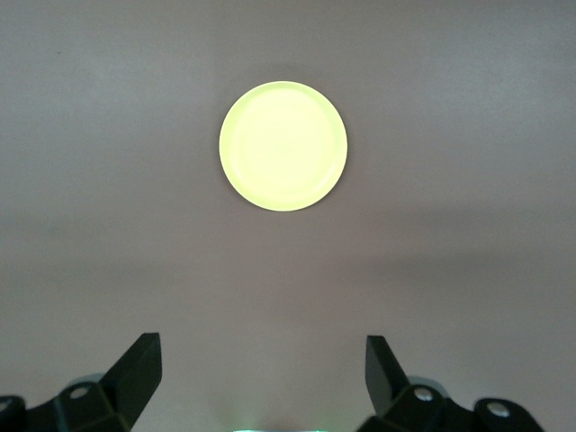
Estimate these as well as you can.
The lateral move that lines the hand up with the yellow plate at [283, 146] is 5 millimetres right.
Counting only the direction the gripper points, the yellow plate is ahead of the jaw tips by 370 millimetres.
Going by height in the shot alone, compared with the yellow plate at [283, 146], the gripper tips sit lower.
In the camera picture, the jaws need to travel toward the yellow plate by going up.
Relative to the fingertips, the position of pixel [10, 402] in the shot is lower.
